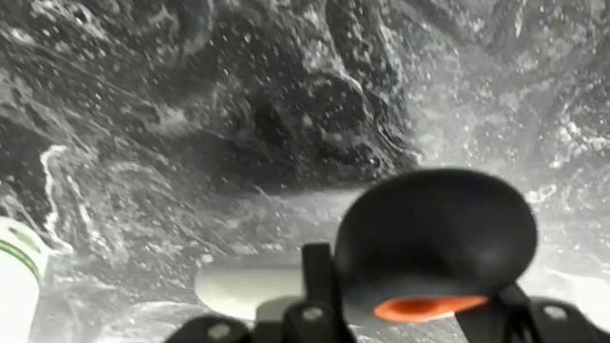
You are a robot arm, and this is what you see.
what is distance between the point at (423, 227) and the point at (263, 85)
Report lengths in cm. Tell me briefly. I get 24 cm.
Tell me how far into the scene the point at (609, 160) sits, measured from the camera. Report lengths in cm. Tell me briefly. I'd say 40 cm.
From this vantage point, how far off is the point at (257, 121), in cm? Tell me briefly. About 37 cm from the camera.
I want the one farther from the camera, the point at (423, 227) or the point at (560, 178). Tell me briefly. It would be the point at (560, 178).
Distance from camera to the point at (454, 114): does it exceed 20 cm? yes
How far is the point at (609, 160) to the point at (454, 114), in cm? Tell me briefly. That's roughly 11 cm.
distance camera the point at (366, 137)
Report lengths in cm. Tell me briefly. 38 cm from the camera.
I want to know how far the point at (263, 85) is from the camera. Report lengths in cm. Tell me briefly. Its depth is about 36 cm.
